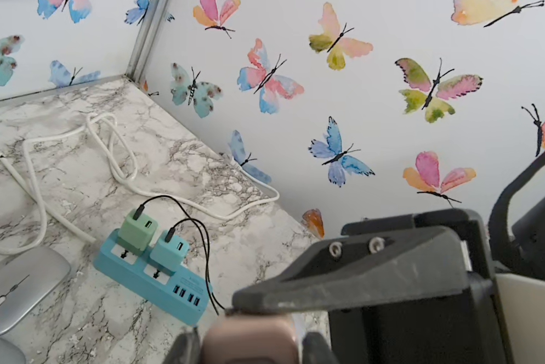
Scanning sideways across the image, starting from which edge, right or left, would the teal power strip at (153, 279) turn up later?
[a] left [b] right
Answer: [b]
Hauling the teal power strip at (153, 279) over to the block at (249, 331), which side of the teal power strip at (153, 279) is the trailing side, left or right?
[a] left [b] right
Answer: [a]
